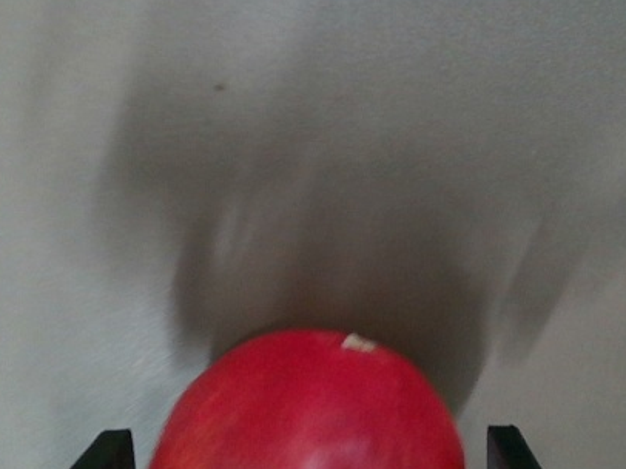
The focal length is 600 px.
- How far are you from the red apple? Measure from the fingertips.
- 5.5 cm
